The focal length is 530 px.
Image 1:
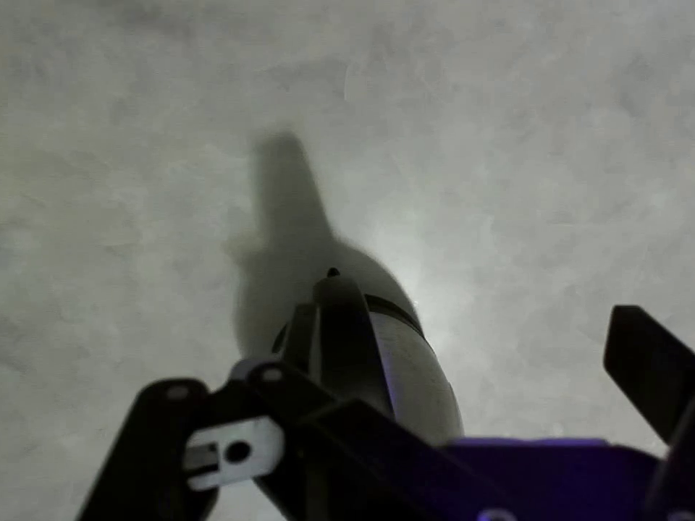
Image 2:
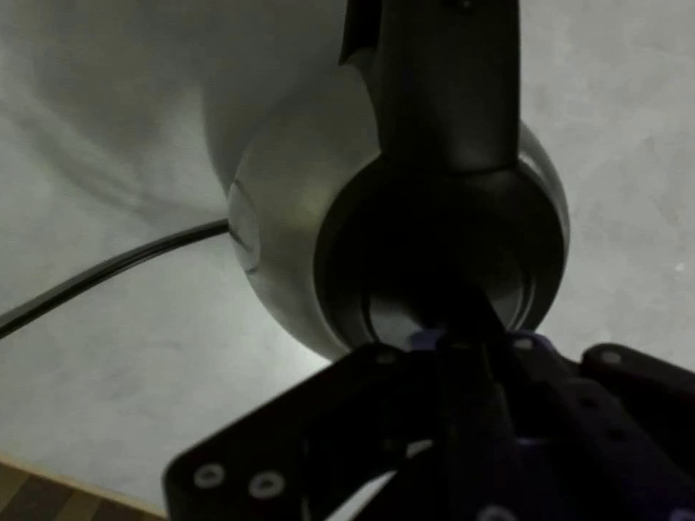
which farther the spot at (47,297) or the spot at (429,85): The spot at (47,297)
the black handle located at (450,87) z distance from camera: 154 mm
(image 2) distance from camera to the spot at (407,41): 153 mm
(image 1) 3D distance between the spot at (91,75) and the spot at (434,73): 285 mm
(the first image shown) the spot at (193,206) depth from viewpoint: 478 mm
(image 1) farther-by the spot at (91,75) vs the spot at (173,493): 361 mm
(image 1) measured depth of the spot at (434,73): 462 mm
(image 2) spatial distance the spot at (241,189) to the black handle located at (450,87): 106 mm
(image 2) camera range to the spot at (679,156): 410 mm
